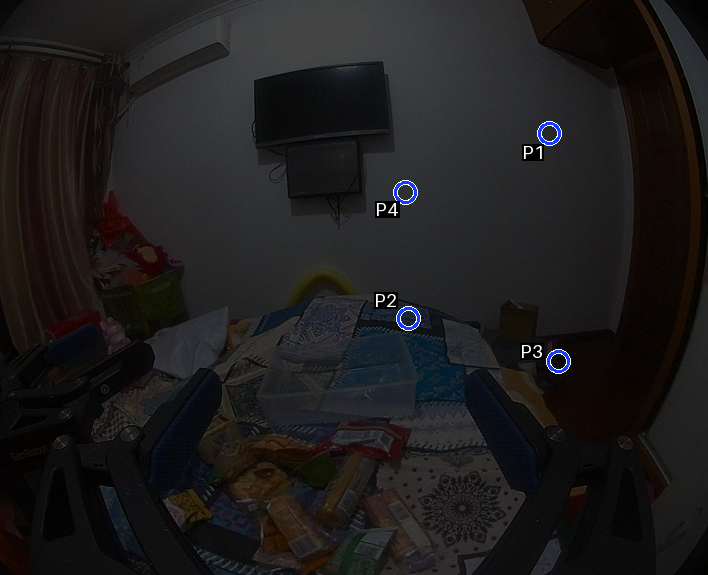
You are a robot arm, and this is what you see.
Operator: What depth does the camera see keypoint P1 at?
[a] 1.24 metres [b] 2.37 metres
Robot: [a] 1.24 metres
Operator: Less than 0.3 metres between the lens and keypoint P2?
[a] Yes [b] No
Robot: [b] No
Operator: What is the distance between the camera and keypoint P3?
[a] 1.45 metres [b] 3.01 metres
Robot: [a] 1.45 metres
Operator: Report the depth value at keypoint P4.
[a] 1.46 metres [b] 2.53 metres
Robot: [a] 1.46 metres
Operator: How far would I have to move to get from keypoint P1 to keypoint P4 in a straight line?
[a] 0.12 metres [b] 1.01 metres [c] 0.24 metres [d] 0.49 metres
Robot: [b] 1.01 metres
